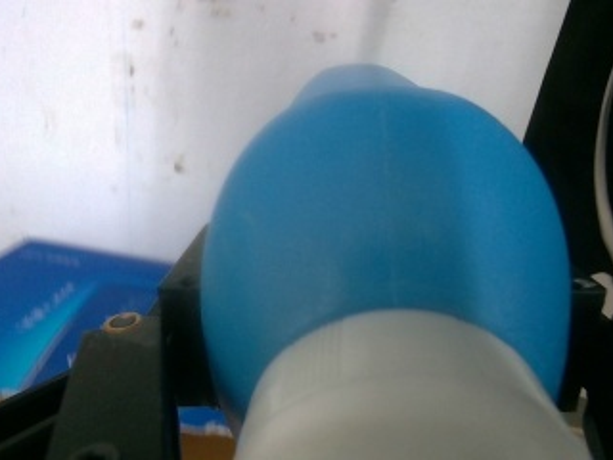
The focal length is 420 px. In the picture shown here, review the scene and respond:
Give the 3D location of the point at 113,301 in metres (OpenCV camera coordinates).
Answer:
(-0.135, 0.051, 0.295)

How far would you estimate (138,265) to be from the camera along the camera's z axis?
34.7cm

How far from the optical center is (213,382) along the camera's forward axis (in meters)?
0.077

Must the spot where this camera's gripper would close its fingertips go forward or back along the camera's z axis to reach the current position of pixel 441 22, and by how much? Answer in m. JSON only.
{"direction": "forward", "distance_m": 0.165}

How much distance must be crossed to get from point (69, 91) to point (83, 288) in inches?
5.72

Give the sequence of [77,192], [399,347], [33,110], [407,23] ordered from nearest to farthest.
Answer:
[399,347] → [407,23] → [33,110] → [77,192]

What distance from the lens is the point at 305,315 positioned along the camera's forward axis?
0.063m

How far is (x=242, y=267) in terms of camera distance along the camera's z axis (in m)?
0.069

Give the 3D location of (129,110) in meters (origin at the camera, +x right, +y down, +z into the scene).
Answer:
(-0.132, -0.089, 0.311)

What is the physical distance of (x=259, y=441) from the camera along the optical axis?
47 millimetres

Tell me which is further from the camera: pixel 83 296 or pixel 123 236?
pixel 123 236

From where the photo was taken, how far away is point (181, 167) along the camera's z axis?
32.6 cm

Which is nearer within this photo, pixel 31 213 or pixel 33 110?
pixel 33 110

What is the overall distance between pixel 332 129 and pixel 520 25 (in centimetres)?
27.7

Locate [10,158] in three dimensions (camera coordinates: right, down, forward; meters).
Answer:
(-0.233, -0.057, 0.330)

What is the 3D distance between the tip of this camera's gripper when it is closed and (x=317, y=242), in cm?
4.9

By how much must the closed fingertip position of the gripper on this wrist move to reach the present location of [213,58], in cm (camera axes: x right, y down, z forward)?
(-7.9, -12.8, 18.2)

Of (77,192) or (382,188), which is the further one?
(77,192)

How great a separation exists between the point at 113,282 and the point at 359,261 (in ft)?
0.983

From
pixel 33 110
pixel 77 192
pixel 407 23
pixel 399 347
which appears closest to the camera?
pixel 399 347

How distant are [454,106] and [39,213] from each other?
371 mm

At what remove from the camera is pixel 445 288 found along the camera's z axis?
6.1 cm

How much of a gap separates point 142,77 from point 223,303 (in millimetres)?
281

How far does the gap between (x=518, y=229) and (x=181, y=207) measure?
1.003ft

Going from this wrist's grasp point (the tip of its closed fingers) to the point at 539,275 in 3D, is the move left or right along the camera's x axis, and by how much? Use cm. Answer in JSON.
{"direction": "right", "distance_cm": 2.4}

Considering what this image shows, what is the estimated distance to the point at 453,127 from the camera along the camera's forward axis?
6.9 cm

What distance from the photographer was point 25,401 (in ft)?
0.220
